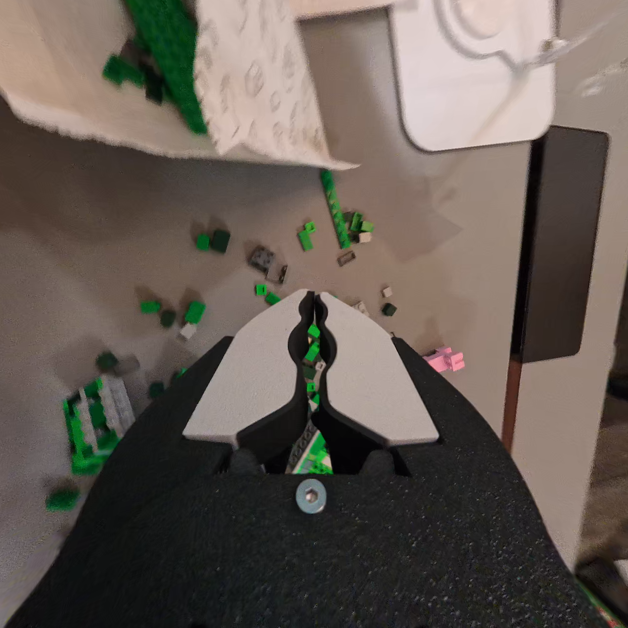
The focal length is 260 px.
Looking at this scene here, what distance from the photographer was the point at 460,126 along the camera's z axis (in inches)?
9.45

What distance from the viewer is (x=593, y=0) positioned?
259mm

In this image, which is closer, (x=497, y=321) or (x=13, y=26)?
(x=13, y=26)

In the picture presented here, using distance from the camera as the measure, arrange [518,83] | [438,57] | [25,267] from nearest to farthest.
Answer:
[25,267], [438,57], [518,83]

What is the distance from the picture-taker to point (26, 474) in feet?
0.640

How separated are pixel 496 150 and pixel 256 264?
258 millimetres

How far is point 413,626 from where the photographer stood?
0.036 m

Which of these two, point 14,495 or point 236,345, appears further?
point 14,495

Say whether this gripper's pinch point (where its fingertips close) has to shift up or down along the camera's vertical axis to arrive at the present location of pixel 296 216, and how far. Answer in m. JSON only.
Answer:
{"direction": "up", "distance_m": 0.071}

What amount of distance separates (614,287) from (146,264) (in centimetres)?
52.3

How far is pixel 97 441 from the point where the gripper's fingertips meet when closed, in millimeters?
168

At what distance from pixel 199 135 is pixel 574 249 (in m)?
0.400

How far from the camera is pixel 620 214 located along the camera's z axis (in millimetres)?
316

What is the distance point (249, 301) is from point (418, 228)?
0.170 metres

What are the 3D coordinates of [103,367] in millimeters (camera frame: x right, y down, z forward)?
(-153, 39, 191)

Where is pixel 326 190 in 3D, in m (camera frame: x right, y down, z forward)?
(0.010, -0.102, 0.218)

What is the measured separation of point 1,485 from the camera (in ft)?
0.630

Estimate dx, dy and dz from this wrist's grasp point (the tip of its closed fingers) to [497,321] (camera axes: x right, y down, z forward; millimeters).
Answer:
(203, 18, 149)

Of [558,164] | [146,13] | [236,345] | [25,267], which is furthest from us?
[558,164]

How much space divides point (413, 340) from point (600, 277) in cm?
26.7

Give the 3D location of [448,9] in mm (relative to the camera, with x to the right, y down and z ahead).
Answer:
(111, -250, 216)

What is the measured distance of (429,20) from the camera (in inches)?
8.57

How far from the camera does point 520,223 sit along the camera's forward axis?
10.98 inches

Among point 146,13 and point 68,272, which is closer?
point 146,13

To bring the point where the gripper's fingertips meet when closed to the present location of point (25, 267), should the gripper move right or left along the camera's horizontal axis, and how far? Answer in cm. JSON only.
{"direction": "left", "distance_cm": 19.3}

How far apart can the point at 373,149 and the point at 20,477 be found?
37.5cm

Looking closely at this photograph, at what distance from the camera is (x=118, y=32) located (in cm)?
14.6
